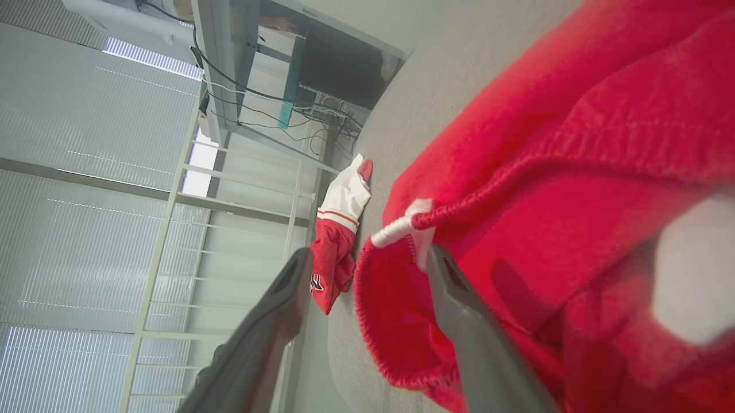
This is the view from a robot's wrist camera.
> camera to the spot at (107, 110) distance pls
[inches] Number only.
68.2
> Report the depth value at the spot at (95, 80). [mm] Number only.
1730
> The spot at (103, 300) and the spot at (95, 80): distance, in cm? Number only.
138.1
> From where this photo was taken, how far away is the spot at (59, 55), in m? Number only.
1.674
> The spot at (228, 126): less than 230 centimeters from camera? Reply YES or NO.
YES.
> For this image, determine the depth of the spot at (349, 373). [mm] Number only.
332
